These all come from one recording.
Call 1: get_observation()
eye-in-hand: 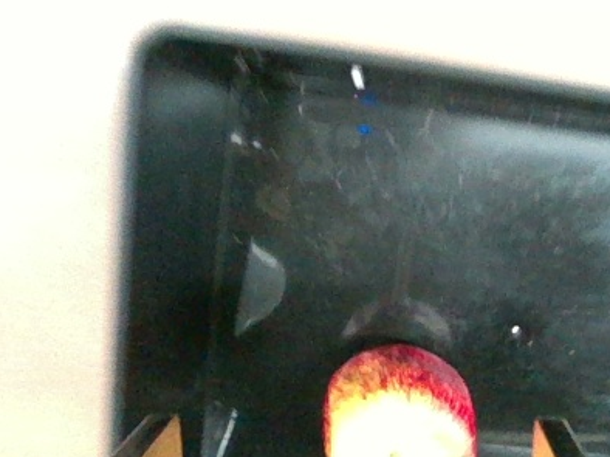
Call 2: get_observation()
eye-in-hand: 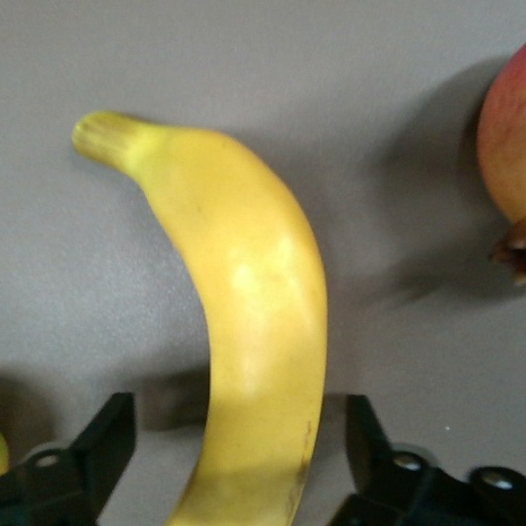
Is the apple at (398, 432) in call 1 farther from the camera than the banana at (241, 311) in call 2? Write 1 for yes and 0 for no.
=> 1
